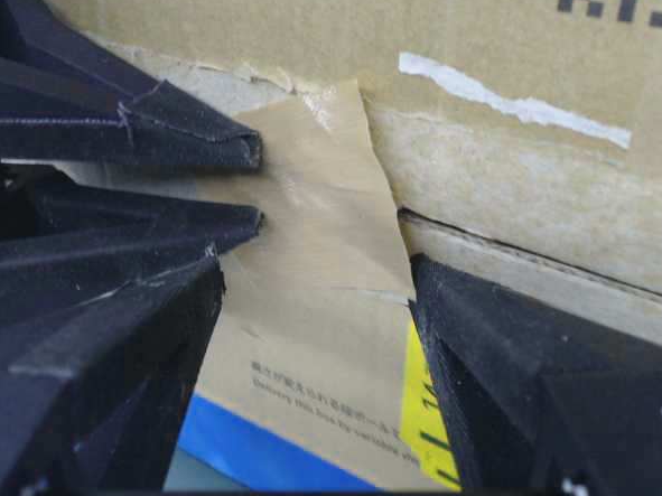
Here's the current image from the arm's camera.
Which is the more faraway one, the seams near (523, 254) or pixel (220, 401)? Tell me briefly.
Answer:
Given the seams near (523, 254) and pixel (220, 401), the farther one from the lens is pixel (220, 401).
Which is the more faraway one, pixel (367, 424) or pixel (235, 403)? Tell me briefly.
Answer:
Given pixel (367, 424) and pixel (235, 403), the farther one from the lens is pixel (235, 403).
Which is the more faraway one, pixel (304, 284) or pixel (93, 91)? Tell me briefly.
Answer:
Given pixel (304, 284) and pixel (93, 91), the farther one from the lens is pixel (304, 284).
